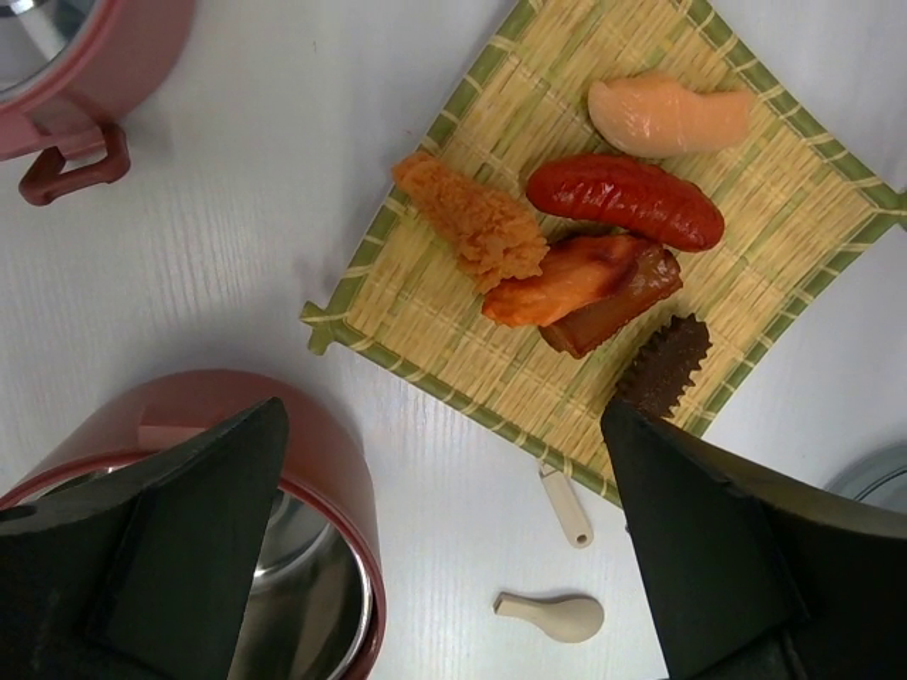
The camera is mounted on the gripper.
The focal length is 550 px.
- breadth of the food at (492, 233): 30 mm
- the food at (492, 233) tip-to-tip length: 61 mm
